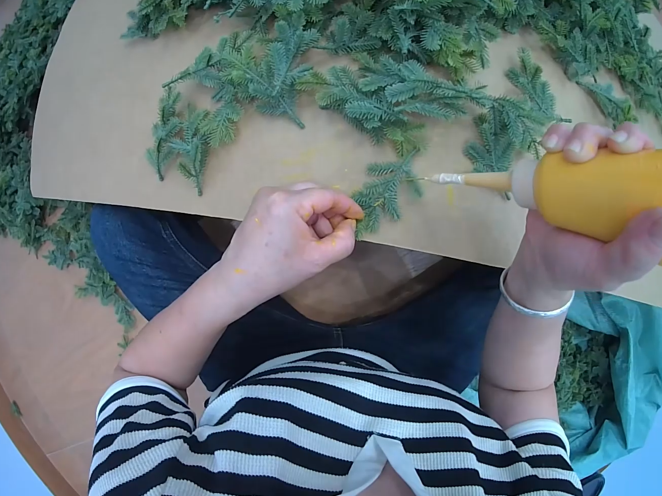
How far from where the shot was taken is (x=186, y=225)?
1.257 feet

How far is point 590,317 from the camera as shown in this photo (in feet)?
1.533

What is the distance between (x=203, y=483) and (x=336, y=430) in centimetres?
10.7

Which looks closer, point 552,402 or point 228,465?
point 228,465

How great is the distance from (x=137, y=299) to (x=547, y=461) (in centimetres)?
48.6

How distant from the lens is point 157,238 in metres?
0.345

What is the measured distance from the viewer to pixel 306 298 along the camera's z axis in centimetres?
52.2

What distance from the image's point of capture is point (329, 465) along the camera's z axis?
17.8 centimetres

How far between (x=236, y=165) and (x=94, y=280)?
0.432 meters

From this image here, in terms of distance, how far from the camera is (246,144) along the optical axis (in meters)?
0.267

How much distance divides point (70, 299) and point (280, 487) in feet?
2.085

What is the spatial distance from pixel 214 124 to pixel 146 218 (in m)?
0.174

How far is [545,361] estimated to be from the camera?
0.706 feet

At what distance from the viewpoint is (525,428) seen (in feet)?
0.668

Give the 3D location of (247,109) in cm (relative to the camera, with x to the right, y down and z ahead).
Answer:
(-7.6, -12.8, 26.0)

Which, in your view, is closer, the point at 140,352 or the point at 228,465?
the point at 228,465

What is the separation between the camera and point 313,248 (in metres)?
0.222

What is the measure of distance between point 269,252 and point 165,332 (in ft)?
0.427

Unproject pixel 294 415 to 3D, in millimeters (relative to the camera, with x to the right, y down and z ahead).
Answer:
(-27, 120, 200)

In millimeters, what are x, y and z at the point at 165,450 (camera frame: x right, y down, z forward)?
(-108, 126, 146)
